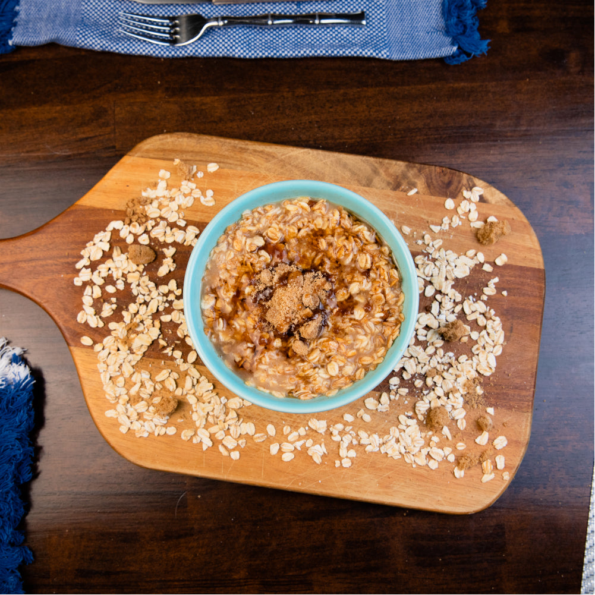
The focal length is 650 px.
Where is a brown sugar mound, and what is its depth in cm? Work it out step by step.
Location: (293, 300)
Edge pixels: (279, 264), (311, 339)
Size in pixels = √((311 - 279)² + (339 - 264)²) = 82 px
True size ≈ 5.4 cm
Depth = focal length · true size / size in pixels = 650 · 5.4 / 82 = 42.8 cm
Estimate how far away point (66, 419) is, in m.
0.531
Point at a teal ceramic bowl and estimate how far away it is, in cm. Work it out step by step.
Location: (274, 197)
Edge pixels: (217, 378), (376, 208)
Size in pixels = √((376 - 217)² + (378 - 208)²) = 233 px
True size ≈ 15.6 cm
Depth = focal length · true size / size in pixels = 650 · 15.6 / 233 = 43.5 cm
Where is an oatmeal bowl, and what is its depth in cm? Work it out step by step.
Location: (301, 295)
Edge pixels: (183, 298), (417, 295)
Size in pixels = √((417 - 183)² + (298 - 295)²) = 234 px
True size ≈ 15.9 cm
Depth = focal length · true size / size in pixels = 650 · 15.9 / 234 = 44.2 cm
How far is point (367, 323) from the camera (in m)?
0.439
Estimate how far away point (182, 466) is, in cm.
49.4
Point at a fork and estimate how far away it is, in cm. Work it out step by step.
Location: (201, 25)
Edge pixels: (119, 30), (364, 16)
Size in pixels = √((364 - 119)² + (30 - 16)²) = 245 px
True size ≈ 19.9 cm
Depth = focal length · true size / size in pixels = 650 · 19.9 / 245 = 52.8 cm
